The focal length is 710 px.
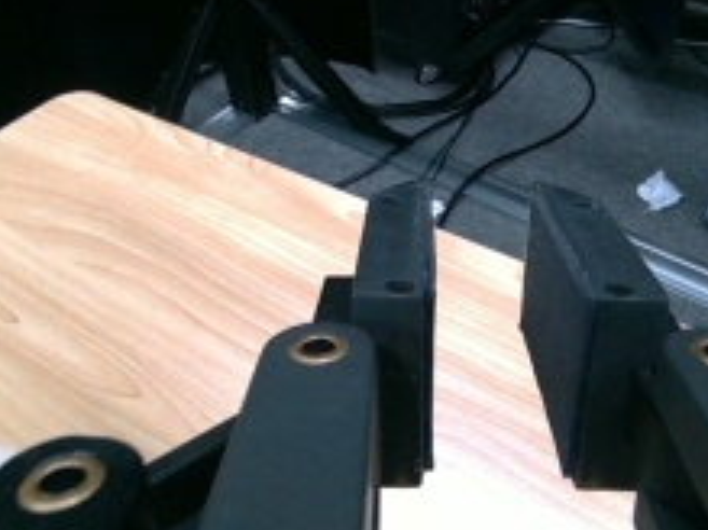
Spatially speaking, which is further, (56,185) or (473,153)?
(473,153)

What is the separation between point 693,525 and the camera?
0.220 feet

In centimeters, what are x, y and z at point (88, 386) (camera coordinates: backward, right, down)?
(-37.8, -13.4, 6.1)

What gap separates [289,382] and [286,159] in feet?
4.787

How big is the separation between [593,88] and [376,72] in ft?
1.673

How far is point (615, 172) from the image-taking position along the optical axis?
1369 millimetres

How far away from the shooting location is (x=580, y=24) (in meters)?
1.805

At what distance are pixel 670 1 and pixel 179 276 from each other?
4.122 ft

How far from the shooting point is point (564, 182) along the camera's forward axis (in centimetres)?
136.5

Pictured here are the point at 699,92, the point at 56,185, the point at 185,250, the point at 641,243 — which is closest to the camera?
the point at 185,250

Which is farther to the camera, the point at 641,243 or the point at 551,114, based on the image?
the point at 551,114

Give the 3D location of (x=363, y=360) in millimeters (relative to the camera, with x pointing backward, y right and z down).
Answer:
(-71, 1, 9)

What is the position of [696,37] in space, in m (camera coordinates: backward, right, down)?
(-1.681, 0.874, -0.581)

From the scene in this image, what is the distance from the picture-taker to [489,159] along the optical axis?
1439 millimetres

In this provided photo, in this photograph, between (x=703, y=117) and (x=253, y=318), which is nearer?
(x=253, y=318)

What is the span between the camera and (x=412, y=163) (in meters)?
1.459

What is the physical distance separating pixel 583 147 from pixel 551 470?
4.089ft

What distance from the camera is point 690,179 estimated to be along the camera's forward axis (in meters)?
1.334

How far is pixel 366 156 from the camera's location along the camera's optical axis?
149.2cm

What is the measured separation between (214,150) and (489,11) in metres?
1.277

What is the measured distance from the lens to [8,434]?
364 millimetres

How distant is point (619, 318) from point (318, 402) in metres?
0.033

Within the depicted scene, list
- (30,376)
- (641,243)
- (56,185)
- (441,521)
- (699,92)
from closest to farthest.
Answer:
1. (441,521)
2. (30,376)
3. (56,185)
4. (641,243)
5. (699,92)
